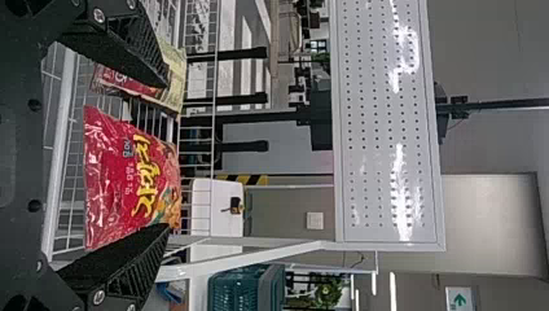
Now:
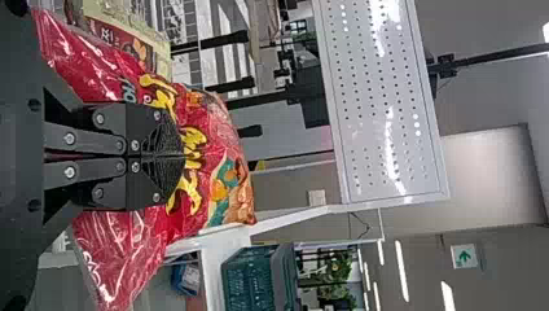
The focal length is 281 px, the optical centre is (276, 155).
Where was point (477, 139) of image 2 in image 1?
[483, 182]
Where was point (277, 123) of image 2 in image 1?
[284, 142]
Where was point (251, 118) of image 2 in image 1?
[260, 133]
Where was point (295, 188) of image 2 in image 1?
[294, 208]
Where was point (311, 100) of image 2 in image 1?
[320, 124]
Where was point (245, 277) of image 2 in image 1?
[231, 295]
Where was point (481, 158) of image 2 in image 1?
[485, 203]
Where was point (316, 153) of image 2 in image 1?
[319, 175]
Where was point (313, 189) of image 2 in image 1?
[312, 211]
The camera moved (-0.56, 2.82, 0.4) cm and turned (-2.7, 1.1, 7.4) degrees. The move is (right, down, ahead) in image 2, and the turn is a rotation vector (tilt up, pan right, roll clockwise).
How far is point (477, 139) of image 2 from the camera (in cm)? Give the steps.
In image 1: (483, 182)
Lens distortion: small
Corrected for the turn = (483, 182) rotated by (2.7, -1.1, -7.4) degrees = (475, 142)
Disparity in y = 142 - 139 = 3 px, too small to triangulate
Depth ~ 186.8 cm
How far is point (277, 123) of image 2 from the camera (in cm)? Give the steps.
In image 1: (284, 142)
Lens distortion: small
Corrected for the turn = (284, 142) rotated by (2.7, -1.1, -7.4) degrees = (276, 128)
Disparity in y = 128 - 123 = 5 px, too small to triangulate
Depth ~ 222.2 cm
